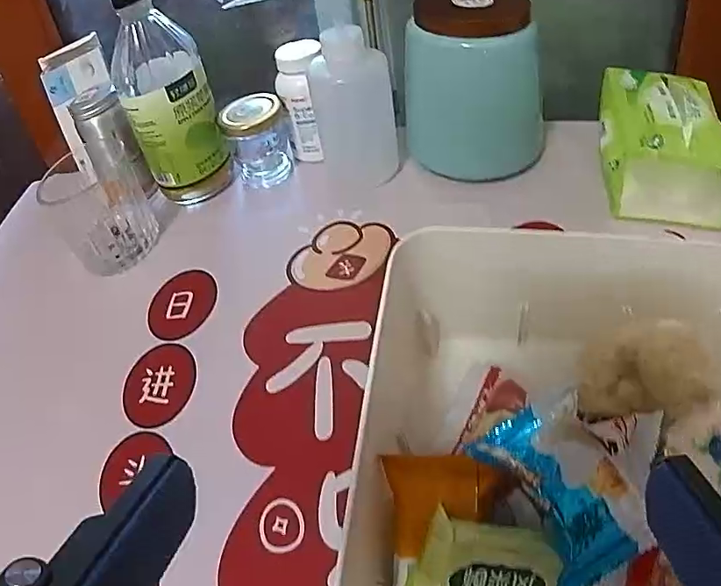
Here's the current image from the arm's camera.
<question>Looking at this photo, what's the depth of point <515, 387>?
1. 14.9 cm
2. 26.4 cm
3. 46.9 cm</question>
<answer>2</answer>
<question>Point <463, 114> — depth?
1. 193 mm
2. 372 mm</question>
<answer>2</answer>
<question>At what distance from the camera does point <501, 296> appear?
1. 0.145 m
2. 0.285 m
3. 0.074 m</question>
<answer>2</answer>
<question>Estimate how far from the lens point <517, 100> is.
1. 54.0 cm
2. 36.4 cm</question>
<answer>2</answer>
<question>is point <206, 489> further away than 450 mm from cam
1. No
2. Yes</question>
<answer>1</answer>
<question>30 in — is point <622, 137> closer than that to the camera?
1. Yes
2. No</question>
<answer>1</answer>
